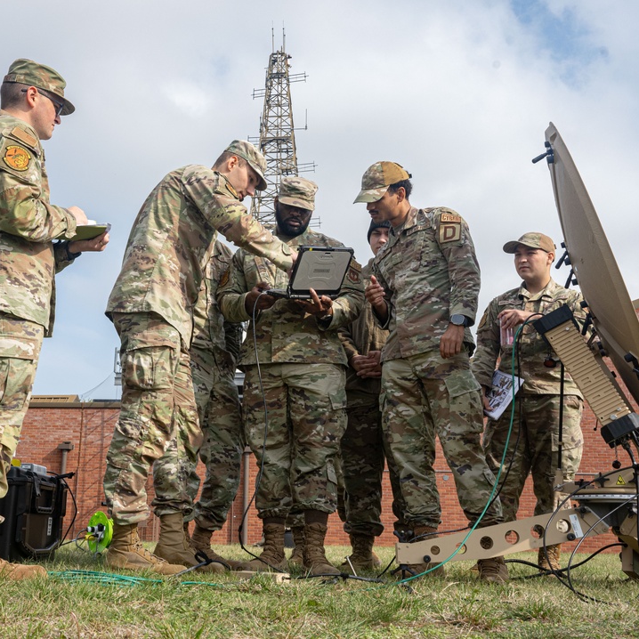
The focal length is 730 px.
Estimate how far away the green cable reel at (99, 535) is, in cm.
408.6
